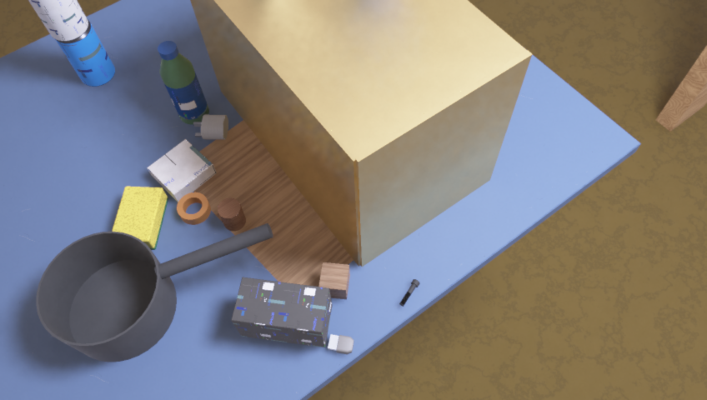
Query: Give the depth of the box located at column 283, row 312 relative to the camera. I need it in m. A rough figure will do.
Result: 0.82 metres.
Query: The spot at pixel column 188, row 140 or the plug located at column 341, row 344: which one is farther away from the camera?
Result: The spot at pixel column 188, row 140.
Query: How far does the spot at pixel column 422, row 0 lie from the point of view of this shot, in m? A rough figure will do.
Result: 0.79 metres.
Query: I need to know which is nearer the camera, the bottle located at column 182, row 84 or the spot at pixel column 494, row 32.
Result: The spot at pixel column 494, row 32.
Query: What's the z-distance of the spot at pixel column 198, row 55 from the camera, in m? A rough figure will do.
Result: 1.16 metres.
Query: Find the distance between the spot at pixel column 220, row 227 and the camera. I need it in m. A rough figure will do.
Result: 0.97 metres.
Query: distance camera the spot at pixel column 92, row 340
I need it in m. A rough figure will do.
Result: 0.88 metres.
